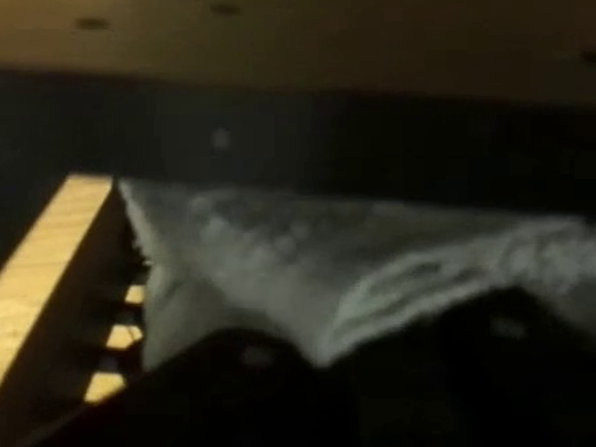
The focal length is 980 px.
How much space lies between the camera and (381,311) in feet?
0.42

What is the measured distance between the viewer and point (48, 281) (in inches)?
9.55

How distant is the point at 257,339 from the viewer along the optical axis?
4.97 inches

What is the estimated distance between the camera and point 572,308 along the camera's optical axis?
13.4cm

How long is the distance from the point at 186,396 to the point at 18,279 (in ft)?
0.47

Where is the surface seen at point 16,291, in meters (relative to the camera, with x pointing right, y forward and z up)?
(-0.071, 0.244, -0.017)

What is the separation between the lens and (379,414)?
0.10m

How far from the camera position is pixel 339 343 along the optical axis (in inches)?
4.86

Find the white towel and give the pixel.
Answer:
(277, 256)

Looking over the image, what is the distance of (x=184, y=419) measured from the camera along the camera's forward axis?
4.28 inches

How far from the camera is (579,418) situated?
106 millimetres

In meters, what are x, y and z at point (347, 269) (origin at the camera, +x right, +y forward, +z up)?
(0.006, 0.126, -0.006)
